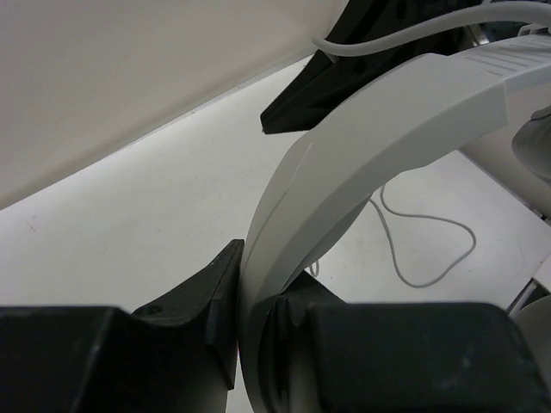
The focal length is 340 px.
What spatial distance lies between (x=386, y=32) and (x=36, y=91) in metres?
0.544

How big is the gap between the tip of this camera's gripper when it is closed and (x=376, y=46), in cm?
10.5

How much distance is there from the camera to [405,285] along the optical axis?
60.7cm

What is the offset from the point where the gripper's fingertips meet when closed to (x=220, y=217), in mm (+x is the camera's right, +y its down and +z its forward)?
(-100, -5, 480)

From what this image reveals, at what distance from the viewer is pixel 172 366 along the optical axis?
0.165ft

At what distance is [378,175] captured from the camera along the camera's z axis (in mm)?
72

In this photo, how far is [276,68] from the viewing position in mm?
835

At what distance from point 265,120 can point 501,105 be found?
17.4cm

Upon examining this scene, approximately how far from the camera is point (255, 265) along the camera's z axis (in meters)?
0.089

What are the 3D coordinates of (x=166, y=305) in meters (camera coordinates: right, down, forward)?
(-0.025, 0.021, 0.076)

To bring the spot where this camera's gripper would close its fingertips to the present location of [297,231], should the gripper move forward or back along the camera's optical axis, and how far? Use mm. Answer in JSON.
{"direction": "back", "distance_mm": 71}

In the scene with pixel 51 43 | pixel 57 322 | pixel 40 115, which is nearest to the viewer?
pixel 57 322

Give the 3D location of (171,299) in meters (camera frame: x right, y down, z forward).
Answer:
(-0.026, 0.021, 0.081)

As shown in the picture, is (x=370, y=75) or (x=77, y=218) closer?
(x=370, y=75)

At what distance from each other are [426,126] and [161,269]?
0.565 metres

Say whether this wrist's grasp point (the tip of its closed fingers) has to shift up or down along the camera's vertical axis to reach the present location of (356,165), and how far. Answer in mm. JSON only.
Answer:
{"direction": "up", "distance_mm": 26}

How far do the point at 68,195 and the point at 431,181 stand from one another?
72.6 centimetres

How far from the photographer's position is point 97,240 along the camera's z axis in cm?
58.2

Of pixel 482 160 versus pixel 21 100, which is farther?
pixel 482 160

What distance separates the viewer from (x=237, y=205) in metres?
0.645

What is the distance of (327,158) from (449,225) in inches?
26.92

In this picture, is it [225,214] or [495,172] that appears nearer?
[225,214]

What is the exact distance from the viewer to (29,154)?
56.5cm

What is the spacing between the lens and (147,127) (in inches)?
27.75

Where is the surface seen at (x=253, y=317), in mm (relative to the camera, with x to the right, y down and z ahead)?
(-6, 29, 90)

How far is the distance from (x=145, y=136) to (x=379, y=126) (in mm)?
701

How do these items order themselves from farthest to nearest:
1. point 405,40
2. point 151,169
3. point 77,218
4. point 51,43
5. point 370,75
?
point 151,169 > point 77,218 > point 51,43 > point 370,75 > point 405,40
